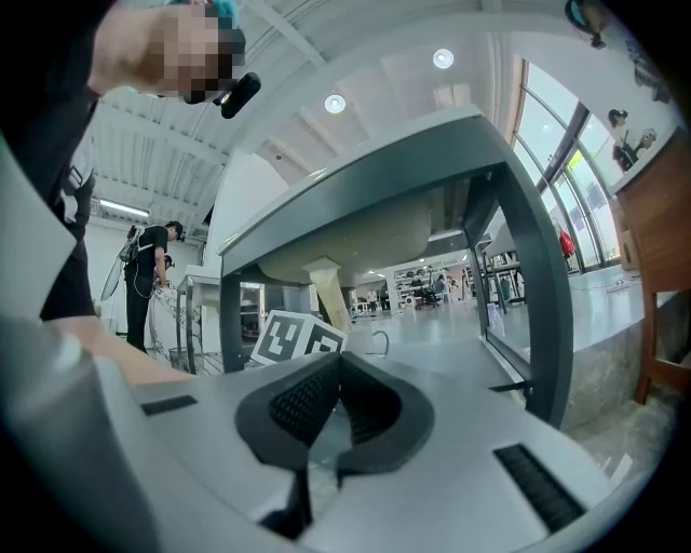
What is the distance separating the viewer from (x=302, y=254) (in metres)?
0.323

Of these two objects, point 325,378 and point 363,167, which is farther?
point 363,167

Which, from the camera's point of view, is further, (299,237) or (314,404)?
(299,237)

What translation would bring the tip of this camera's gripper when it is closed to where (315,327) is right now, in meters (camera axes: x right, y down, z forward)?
(-0.026, 0.003, 0.059)

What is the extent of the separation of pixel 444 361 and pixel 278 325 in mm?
324

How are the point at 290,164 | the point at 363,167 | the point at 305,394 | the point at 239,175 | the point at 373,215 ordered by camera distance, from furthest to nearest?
the point at 290,164 > the point at 239,175 > the point at 373,215 > the point at 363,167 > the point at 305,394

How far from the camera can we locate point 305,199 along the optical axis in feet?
0.797

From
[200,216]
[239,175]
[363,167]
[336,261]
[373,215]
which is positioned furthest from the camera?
[200,216]

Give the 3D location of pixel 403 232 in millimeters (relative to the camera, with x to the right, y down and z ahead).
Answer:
(94, -70, 260)

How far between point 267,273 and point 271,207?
0.203 meters

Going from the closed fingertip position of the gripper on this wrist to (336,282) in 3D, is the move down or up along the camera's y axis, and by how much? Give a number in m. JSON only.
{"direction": "up", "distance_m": 0.041}

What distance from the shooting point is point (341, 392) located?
95mm

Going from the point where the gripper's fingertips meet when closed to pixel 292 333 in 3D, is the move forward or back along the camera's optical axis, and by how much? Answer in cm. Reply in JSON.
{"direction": "forward", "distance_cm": 5.4}

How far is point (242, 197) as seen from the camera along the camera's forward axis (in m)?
1.628

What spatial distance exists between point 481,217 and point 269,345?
375 millimetres

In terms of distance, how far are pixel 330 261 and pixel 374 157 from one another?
203 mm

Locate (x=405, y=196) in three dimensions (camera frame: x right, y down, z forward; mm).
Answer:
(64, -86, 164)

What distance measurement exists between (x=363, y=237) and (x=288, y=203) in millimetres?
143

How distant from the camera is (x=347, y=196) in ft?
0.655

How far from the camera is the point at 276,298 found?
134.2 centimetres

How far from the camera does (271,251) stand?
0.922 feet

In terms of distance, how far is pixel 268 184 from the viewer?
9.623ft

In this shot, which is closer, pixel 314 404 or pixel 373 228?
pixel 314 404

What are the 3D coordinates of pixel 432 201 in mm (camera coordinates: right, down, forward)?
(170, -146, 289)

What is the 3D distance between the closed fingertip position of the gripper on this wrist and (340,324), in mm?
156

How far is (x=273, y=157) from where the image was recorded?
4553 millimetres

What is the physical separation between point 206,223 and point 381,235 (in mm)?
4433
